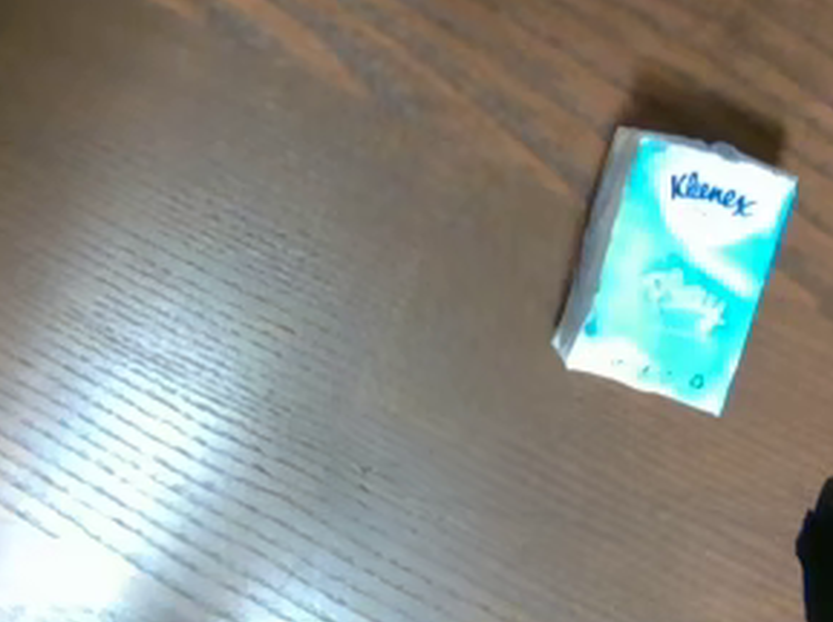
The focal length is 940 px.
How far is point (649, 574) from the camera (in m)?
0.315
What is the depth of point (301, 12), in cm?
30.0
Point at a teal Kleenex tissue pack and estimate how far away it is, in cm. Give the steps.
Position in the image: (693, 203)
Edge pixels: (636, 386), (711, 145)
Span in pixels = √((711 − 636)² + (386 − 145)²) = 252 px
True span ≈ 7.4 cm
Distance from the camera = focal length × true span ÷ span in pixels = 940 × 7.4 ÷ 252 = 27.6 cm
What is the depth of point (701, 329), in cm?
27.5
